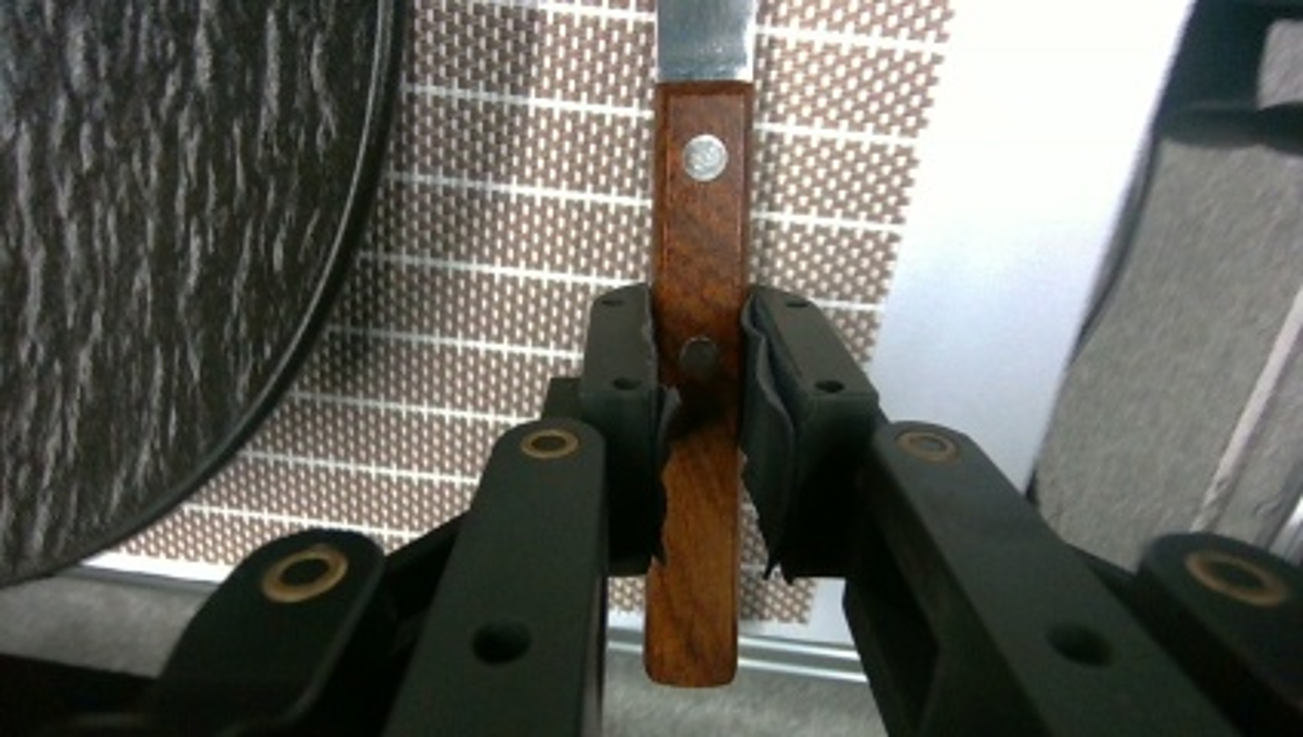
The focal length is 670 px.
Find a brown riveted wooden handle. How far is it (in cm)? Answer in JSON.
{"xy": [699, 210], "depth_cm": 9.2}
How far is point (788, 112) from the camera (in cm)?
9.9
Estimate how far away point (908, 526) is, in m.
0.067
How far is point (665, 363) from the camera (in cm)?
9.8
